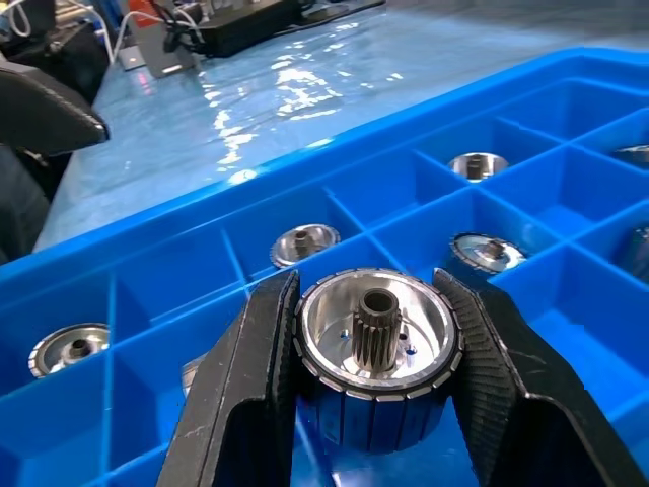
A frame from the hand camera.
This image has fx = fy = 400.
Can I get the width of the shiny ribbed metal roller? Looks like 0.030 metres.
